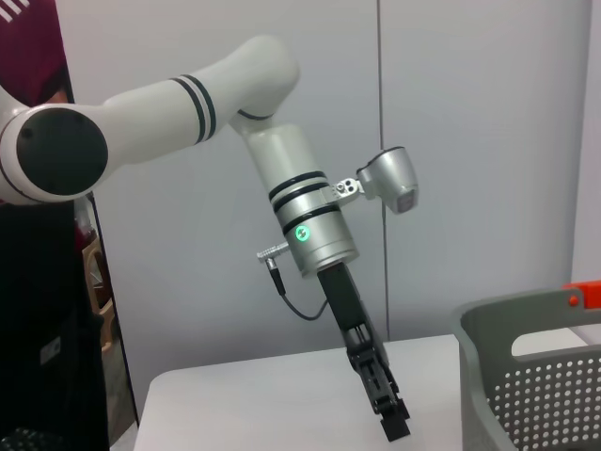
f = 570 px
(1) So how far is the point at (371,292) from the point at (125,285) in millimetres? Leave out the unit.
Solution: 350
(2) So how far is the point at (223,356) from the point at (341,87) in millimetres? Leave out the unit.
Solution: 423
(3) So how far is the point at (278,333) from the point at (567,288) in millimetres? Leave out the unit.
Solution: 448
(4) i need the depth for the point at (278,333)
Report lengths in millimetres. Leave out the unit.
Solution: 838
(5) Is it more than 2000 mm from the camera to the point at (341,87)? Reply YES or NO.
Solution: NO
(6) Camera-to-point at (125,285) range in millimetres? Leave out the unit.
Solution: 807
